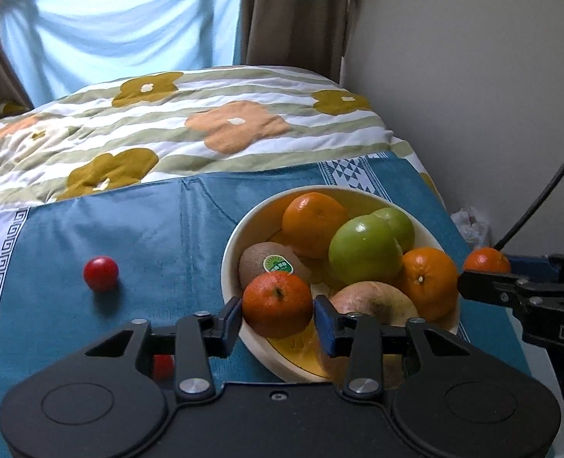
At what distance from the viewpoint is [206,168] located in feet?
2.16

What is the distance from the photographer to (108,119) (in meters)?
0.79

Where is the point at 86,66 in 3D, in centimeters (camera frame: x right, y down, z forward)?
(-100.0, -85.0, 104.3)

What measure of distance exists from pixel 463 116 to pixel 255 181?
766 millimetres

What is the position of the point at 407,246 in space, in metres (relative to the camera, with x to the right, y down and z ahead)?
(0.109, 0.014, 0.233)

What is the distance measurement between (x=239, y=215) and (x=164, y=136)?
54.9cm

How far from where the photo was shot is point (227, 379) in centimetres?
18.1

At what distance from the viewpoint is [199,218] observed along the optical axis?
0.28 m

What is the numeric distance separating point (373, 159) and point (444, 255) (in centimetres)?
20.9

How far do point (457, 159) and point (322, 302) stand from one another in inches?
35.09

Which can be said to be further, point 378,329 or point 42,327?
point 42,327

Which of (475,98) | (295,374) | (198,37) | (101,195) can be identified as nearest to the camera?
(295,374)

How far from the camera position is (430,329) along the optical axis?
87 mm

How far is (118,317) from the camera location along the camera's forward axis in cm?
20.4

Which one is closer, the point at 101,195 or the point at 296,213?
the point at 296,213

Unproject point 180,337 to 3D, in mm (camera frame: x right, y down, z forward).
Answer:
(-34, 36, 86)

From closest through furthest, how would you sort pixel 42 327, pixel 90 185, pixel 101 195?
pixel 42 327, pixel 101 195, pixel 90 185

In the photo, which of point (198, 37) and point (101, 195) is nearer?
point (101, 195)

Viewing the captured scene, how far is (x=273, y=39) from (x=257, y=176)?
1185 millimetres

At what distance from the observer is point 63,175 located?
597 mm

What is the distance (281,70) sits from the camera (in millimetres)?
1108

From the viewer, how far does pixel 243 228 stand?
0.24 metres

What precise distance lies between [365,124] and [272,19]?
30.74 inches
